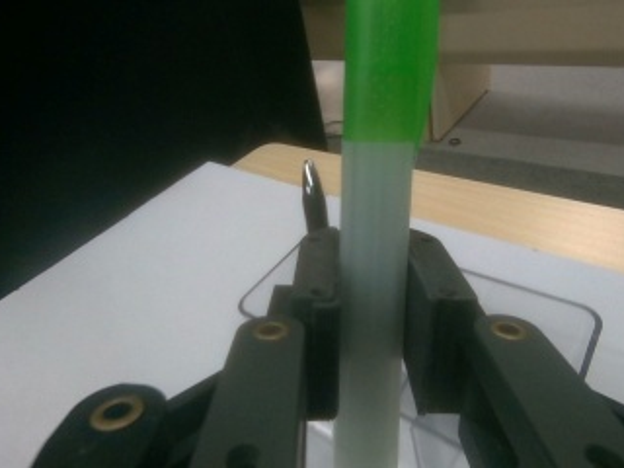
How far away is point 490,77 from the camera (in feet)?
6.76

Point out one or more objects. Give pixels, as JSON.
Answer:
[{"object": "green-capped marker", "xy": [375, 256]}]

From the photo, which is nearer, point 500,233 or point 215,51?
point 500,233

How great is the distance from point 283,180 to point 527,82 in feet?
6.60

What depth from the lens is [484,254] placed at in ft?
1.03

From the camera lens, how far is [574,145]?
1560mm

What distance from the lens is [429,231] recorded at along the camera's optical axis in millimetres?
349

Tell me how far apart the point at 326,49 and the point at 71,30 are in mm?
1370

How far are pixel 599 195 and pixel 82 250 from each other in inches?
57.29

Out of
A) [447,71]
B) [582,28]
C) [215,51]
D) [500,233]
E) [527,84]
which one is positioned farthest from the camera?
[527,84]

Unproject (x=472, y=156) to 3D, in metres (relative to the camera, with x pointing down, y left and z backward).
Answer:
(-0.304, -0.636, -1.646)

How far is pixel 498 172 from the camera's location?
1.53 m

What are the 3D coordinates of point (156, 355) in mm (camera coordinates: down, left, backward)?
(88, 112, -311)

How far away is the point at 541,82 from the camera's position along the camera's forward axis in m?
2.02

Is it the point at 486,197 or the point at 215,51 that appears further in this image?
the point at 215,51

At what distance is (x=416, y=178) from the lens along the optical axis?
0.45 m

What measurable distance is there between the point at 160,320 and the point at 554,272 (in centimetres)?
29.4

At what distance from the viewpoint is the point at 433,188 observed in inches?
16.89
